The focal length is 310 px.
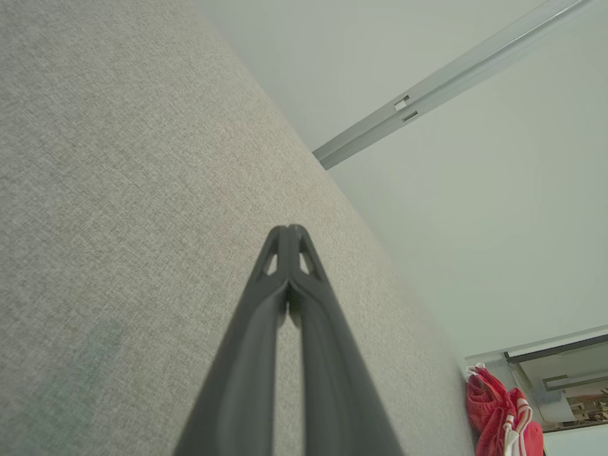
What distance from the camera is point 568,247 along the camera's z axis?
86.9cm

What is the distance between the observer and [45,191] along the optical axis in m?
0.13

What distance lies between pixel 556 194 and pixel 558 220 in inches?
3.26

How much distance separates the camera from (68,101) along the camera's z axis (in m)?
0.15

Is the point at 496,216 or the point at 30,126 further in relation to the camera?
the point at 496,216

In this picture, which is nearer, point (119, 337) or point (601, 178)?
point (119, 337)

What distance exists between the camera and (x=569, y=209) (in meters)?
0.80

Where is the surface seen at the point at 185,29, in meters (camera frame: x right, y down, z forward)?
(-0.117, -0.198, 0.287)

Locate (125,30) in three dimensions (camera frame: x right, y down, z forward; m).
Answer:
(-0.134, -0.150, 0.213)

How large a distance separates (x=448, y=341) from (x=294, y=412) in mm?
493

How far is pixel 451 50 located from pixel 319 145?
0.34 metres

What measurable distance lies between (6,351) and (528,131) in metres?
0.89

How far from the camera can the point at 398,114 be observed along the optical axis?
71.0 cm

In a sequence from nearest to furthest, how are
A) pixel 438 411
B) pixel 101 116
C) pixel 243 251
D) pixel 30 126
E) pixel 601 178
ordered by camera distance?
pixel 30 126, pixel 101 116, pixel 243 251, pixel 438 411, pixel 601 178

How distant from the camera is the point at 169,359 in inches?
5.97

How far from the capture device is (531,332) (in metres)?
1.11

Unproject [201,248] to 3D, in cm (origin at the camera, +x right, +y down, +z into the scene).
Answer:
(-6.4, 1.3, 19.2)

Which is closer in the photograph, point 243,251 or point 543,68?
point 243,251

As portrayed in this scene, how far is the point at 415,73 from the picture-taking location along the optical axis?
2.118ft

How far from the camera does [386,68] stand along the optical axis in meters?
0.65

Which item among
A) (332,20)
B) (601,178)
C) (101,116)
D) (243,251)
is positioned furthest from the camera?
(601,178)

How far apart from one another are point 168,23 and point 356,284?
1.056 ft

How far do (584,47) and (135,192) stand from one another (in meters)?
0.82
